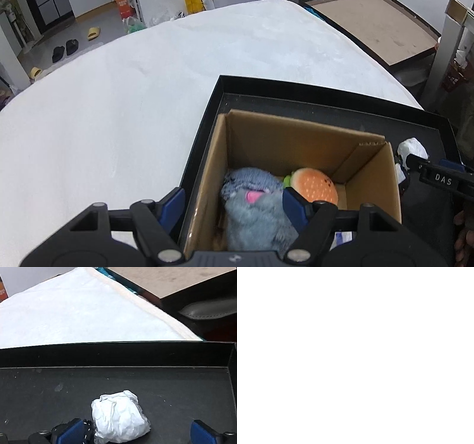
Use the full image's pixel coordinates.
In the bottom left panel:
The crumpled white wad at pixel column 120, row 417 has a depth from the camera of 149 mm.
The span of the crumpled white wad at pixel column 120, row 417 from edge to edge is 38 mm.
